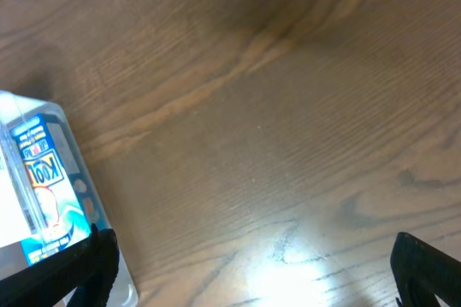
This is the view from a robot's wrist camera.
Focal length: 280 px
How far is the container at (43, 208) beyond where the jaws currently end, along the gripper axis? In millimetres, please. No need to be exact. 207
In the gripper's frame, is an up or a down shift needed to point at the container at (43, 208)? down
